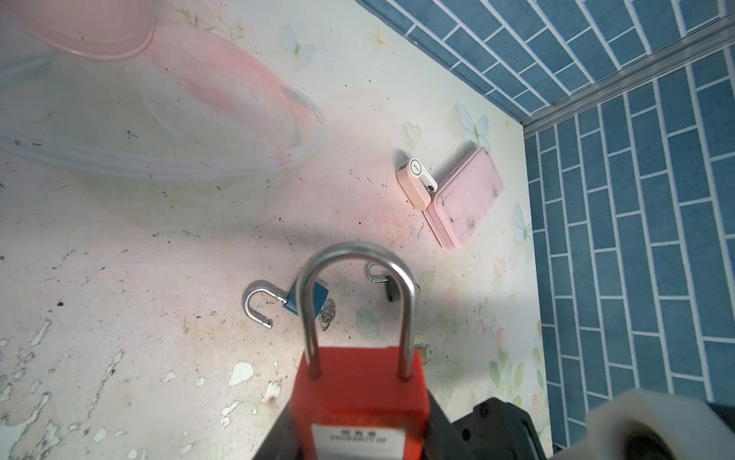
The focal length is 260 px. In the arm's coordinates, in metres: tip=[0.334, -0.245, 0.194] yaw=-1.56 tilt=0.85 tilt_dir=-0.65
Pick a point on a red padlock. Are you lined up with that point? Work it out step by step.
Red padlock: at (358, 394)
Spot straight below the gripper: (355, 401)
Offset right in the picture ≈ -0.013 m
Offset up in the picture ≈ 0.009 m
Picture right, in the arm's axes = (cos(yaw), sin(yaw)) = (cos(-1.56), sin(-1.56)) = (0.011, -1.000)
Picture up, in the arm's axes = (-sin(yaw), cos(yaw)) = (1.000, 0.011)
Move = offset right * picture right + offset up * picture up = -0.013 * (0.011, -1.000) + 0.009 * (1.000, 0.011) = (0.009, 0.013) m
Goal = tip + move = (0.334, -0.245) + (0.009, 0.013) = (0.343, -0.232) m
Length of the move = sqrt(0.009^2 + 0.013^2) = 0.016 m
Lined up (within 0.02 m)? 0.016 < 0.02, so yes
